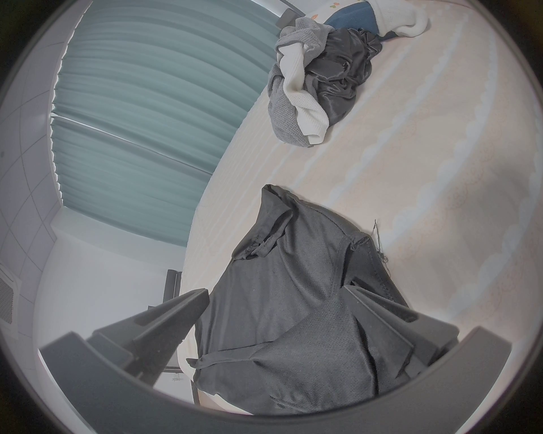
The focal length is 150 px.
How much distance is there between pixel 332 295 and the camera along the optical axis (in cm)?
12.4

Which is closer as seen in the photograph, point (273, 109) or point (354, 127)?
point (354, 127)

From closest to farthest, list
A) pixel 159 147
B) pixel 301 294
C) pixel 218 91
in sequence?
pixel 301 294
pixel 218 91
pixel 159 147

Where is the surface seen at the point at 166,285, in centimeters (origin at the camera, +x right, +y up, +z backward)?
(-163.7, -106.8, -186.8)

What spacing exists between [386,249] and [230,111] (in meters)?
1.553

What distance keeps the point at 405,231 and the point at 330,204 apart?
0.286ft

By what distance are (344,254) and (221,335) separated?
0.326 m

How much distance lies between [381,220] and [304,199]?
0.109 meters

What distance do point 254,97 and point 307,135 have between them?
1364mm

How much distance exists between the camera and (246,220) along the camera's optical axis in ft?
1.114

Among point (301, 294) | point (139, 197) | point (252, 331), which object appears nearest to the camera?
point (301, 294)

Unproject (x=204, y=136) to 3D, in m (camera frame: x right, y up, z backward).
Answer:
(-0.660, 0.808, -1.275)

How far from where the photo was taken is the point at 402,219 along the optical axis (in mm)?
99

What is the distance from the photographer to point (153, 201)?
162.3 centimetres

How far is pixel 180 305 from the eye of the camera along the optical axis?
0.062m

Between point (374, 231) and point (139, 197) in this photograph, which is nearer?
point (374, 231)

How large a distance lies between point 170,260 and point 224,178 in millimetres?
2226

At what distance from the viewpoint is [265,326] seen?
17.8 cm

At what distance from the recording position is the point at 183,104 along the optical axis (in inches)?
39.83

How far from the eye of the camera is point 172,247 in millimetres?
2271

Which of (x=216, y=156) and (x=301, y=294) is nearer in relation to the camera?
(x=301, y=294)

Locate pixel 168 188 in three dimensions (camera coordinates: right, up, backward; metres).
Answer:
(-1.259, 0.351, -1.564)

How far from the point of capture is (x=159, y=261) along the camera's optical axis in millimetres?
1991
